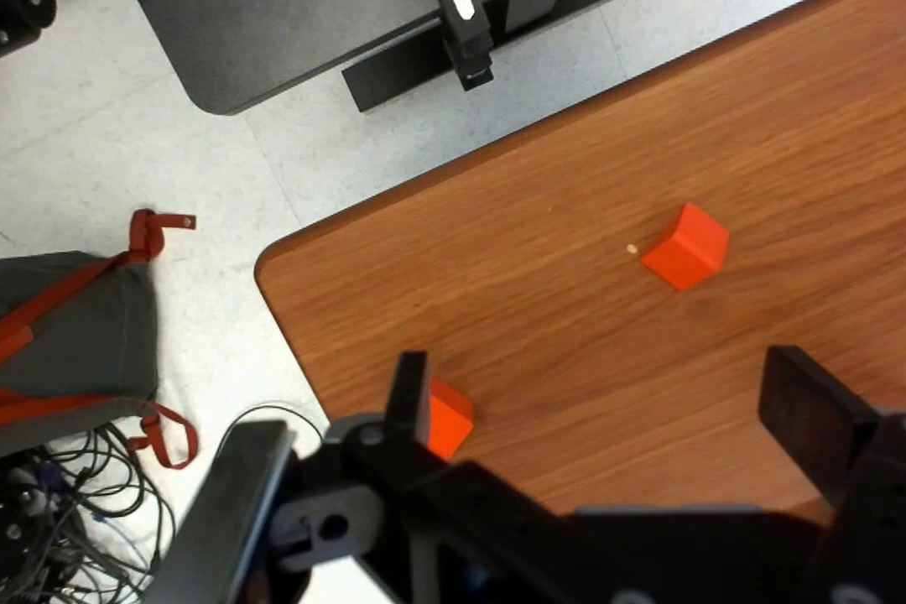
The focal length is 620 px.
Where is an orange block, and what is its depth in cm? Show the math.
Position in the image: (685, 258)
Endpoints: (666, 280), (715, 221)
Size in the image = √((715 - 666)² + (280 - 221)²) = 77 px
True size ≈ 3.8 cm
Depth = focal length × true size / size in the image = 620 × 3.8 / 77 = 30.6 cm
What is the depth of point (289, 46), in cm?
33.4
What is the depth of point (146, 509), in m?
1.167
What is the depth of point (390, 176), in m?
1.027
